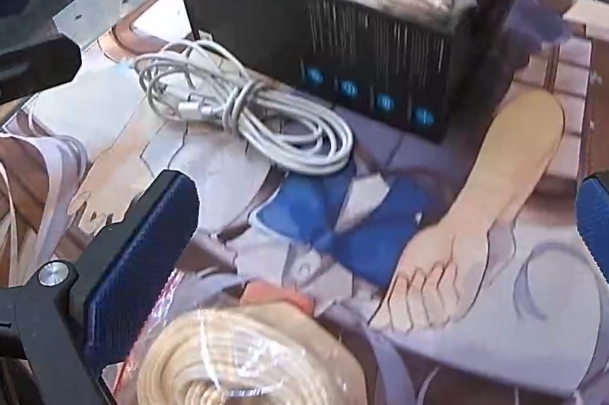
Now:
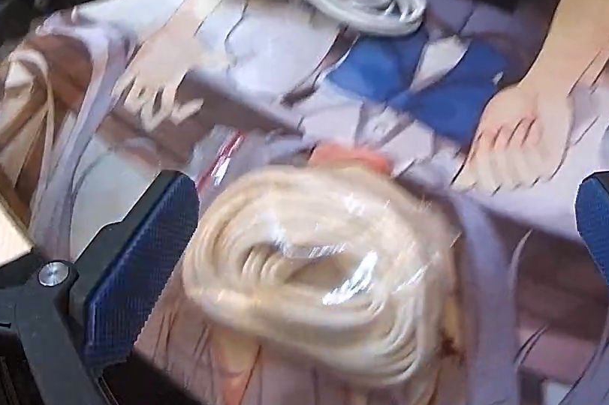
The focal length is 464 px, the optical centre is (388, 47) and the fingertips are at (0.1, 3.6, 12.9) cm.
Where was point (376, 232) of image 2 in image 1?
[294, 376]
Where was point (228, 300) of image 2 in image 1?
out of view
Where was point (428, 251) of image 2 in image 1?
[338, 394]
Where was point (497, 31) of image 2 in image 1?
[422, 165]
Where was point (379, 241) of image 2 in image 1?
[296, 385]
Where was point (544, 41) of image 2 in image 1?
[469, 174]
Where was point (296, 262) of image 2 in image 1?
[229, 397]
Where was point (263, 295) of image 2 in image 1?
out of view
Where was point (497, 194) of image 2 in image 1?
[409, 333]
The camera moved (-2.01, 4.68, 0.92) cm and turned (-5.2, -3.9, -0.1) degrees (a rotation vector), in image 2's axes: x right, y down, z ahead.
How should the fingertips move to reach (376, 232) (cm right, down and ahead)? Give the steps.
Same point in image 1: (294, 376)
Lens distortion: too large to triangulate
Depth by eye ≈ 12.9 cm
Right of the camera ≈ -0.4 cm
Down from the camera ≈ 5.4 cm
Offset = (right, down, depth) - fingertips = (-0.4, 5.4, 12.9) - (0.1, 3.6, 12.9) = (-0.5, 1.8, 0.0) cm
Would the fingertips close on that exact spot? maybe
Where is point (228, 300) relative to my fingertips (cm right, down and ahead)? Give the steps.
Same point in image 1: out of view, so can't triangulate
Depth by eye ≈ 11.5 cm
Right of the camera ≈ -4.7 cm
Down from the camera ≈ 7.4 cm
Offset = (right, down, depth) - fingertips = (-4.7, 7.4, 11.5) - (0.1, 3.6, 12.9) = (-4.8, 3.8, -1.4) cm
Would the fingertips close on that exact spot? no
